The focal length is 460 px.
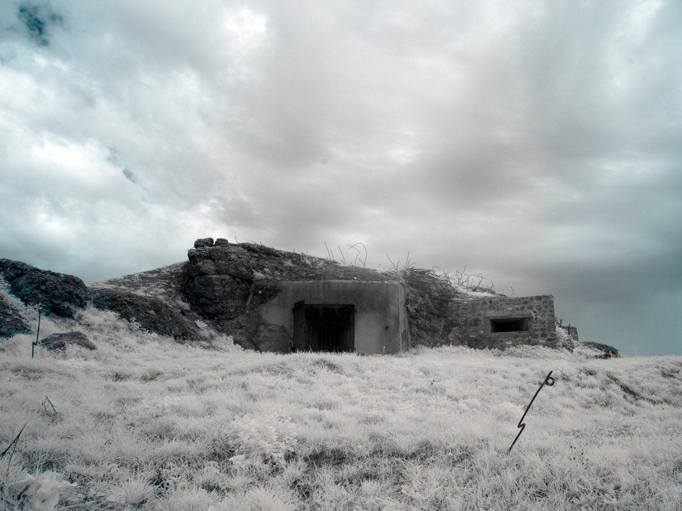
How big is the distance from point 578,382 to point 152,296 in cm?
1236

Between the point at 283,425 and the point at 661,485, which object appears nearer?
the point at 661,485

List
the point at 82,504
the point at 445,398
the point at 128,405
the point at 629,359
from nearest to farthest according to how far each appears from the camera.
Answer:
1. the point at 82,504
2. the point at 128,405
3. the point at 445,398
4. the point at 629,359

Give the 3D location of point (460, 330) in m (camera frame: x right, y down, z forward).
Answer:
(4.41, 2.76, 17.02)

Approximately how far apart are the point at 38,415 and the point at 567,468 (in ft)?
19.0

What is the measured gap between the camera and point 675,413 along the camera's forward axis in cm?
812

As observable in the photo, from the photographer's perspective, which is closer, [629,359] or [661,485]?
[661,485]

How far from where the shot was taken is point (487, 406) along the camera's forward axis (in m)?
7.57

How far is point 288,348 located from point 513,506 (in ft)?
37.7

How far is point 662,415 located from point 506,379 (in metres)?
2.86

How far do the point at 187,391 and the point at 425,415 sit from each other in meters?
3.73

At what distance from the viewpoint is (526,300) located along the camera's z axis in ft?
52.5

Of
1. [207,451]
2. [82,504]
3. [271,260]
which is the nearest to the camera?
[82,504]

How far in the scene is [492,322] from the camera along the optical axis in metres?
16.9

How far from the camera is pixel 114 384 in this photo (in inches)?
299

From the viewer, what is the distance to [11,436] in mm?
4602

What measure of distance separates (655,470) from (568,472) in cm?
85

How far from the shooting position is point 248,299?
15844 millimetres

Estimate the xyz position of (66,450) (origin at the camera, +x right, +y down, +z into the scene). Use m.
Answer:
(-2.67, 1.90, 4.49)

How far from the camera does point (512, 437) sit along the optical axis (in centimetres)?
539

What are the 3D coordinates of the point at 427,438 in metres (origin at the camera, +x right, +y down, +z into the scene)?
(0.97, 2.05, 5.14)

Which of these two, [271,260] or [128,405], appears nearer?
[128,405]

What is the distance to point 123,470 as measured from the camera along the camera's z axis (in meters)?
4.24
